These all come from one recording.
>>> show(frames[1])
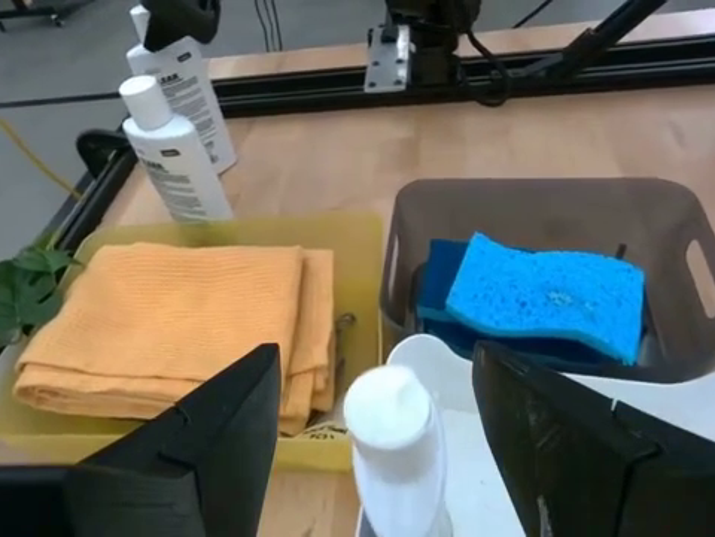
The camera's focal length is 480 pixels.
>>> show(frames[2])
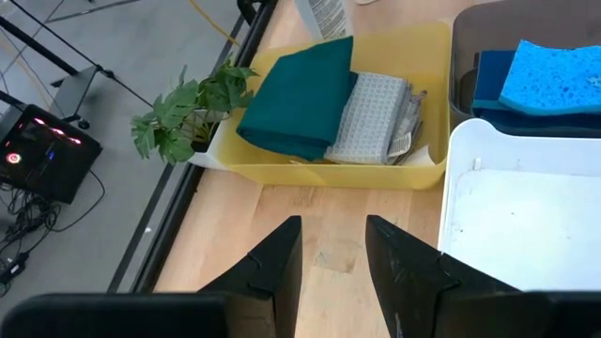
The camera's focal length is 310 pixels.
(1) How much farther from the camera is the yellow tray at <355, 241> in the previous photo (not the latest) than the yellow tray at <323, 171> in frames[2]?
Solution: 2.5 inches
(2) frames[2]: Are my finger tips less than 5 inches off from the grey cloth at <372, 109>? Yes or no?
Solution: no
